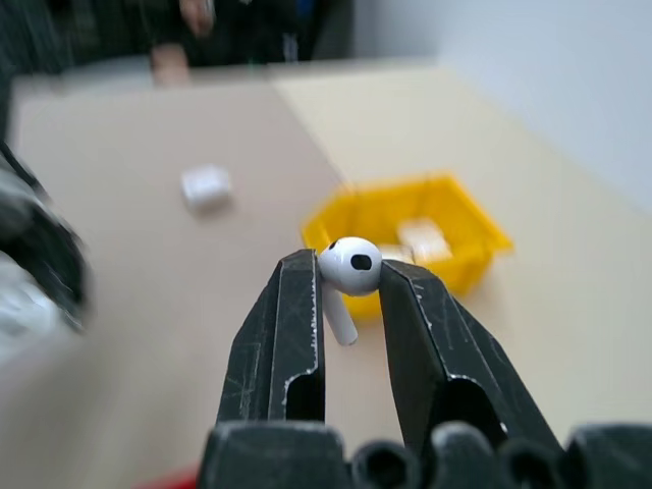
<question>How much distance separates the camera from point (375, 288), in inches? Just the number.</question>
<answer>3.9</answer>
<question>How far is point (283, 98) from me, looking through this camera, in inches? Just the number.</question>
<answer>27.4</answer>
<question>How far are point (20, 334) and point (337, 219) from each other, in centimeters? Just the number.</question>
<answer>29.8</answer>
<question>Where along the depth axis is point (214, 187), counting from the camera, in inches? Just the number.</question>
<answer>18.2</answer>
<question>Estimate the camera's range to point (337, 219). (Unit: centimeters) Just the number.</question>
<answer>41.5</answer>
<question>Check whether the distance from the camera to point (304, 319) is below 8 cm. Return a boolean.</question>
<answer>true</answer>
